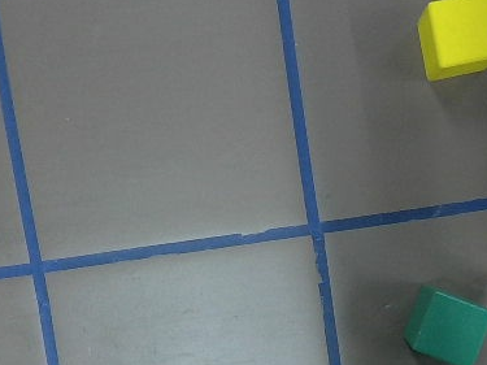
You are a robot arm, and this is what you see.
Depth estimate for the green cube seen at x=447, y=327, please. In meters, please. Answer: 0.464 m.
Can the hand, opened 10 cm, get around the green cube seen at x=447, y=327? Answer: Yes.
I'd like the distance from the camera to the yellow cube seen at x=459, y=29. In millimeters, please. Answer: 447 mm.
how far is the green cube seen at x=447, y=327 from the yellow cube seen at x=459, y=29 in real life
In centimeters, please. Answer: 22.3 cm.
